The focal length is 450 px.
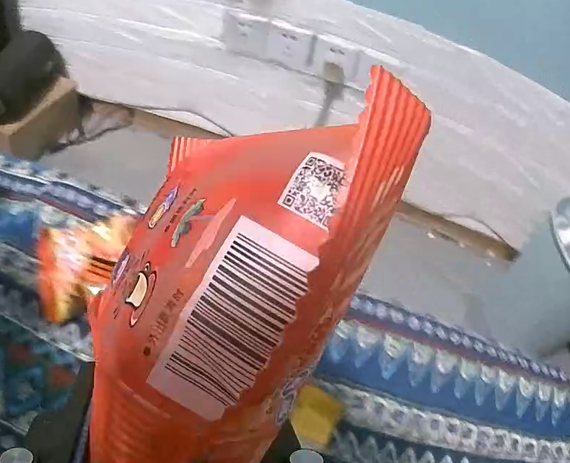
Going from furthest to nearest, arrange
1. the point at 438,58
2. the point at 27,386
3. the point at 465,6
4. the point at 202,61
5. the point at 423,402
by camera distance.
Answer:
1. the point at 202,61
2. the point at 438,58
3. the point at 465,6
4. the point at 423,402
5. the point at 27,386

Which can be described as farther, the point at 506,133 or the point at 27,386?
the point at 506,133

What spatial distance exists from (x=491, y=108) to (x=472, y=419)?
604mm

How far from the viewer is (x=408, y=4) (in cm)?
66.4

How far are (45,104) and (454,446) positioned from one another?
0.949 metres

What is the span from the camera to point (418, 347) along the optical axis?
35.3 centimetres

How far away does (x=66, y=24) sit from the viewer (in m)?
0.826

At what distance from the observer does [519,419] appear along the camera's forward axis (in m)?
0.341

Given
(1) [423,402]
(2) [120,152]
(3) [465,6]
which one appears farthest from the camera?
(2) [120,152]

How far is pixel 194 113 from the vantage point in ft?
3.130

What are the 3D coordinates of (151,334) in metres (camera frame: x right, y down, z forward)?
(-0.020, 0.016, 0.064)

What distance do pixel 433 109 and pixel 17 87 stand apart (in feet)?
2.677

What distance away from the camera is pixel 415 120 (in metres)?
0.072

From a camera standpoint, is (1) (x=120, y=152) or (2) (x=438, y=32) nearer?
(2) (x=438, y=32)

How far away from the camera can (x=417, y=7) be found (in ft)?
2.174

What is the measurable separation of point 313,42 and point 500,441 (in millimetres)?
683

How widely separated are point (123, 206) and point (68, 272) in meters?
0.091

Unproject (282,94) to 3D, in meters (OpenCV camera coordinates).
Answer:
(0.004, -0.271, 0.865)

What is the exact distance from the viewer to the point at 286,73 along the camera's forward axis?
2.715 feet

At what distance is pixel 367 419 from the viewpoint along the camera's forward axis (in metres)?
0.327

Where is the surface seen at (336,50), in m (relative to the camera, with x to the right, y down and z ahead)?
(0.108, -0.324, 0.762)

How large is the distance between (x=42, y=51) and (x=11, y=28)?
11.4 cm
